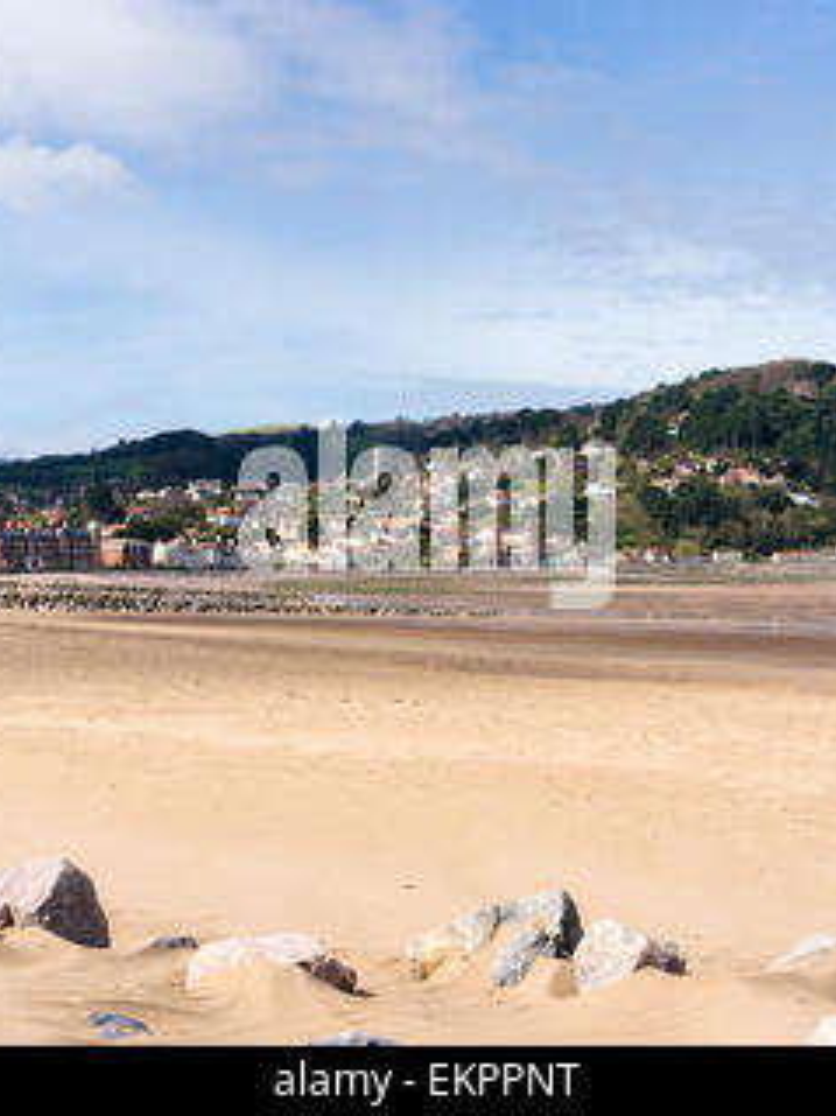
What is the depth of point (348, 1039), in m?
4.25
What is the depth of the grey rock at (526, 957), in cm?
571.9
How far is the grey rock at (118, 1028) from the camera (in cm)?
459.8
